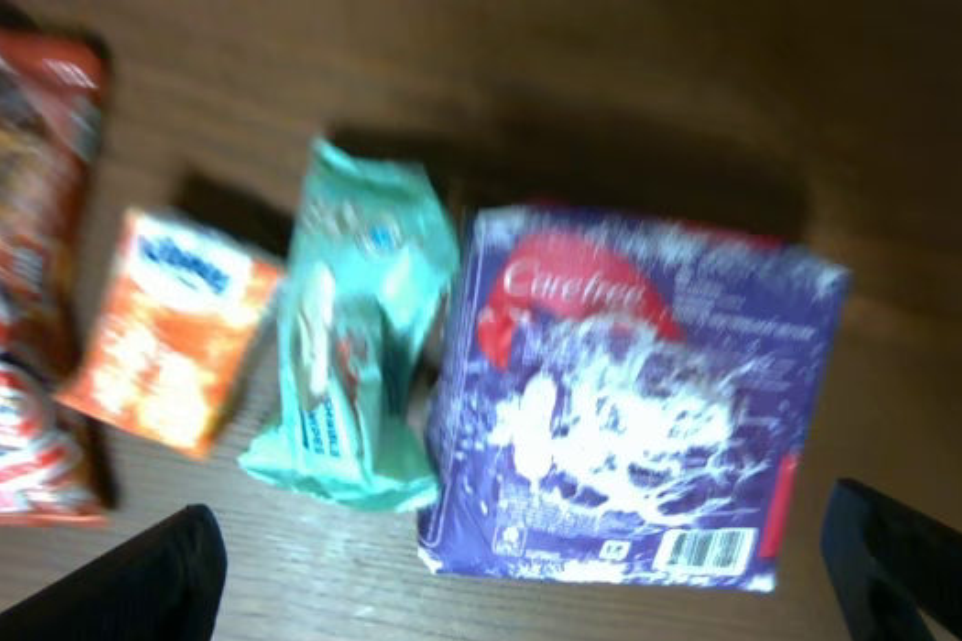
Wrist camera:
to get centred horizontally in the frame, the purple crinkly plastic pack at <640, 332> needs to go left.
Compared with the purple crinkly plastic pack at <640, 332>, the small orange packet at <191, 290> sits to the left in the photo.
